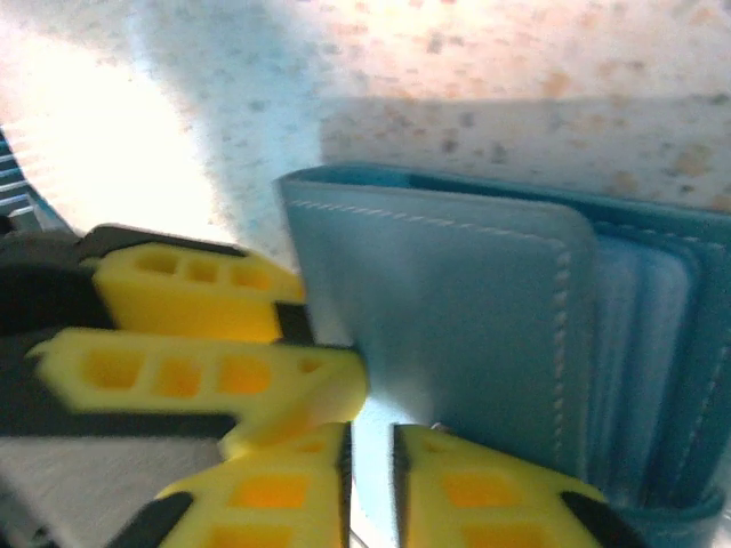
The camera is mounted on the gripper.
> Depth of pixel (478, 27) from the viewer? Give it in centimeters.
6.7 cm
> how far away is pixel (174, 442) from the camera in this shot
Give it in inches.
2.8 in
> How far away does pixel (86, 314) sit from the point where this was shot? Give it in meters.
0.103 m
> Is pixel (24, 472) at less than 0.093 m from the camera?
yes
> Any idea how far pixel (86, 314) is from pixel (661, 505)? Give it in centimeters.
12.0 cm
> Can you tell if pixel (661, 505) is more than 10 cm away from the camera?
no
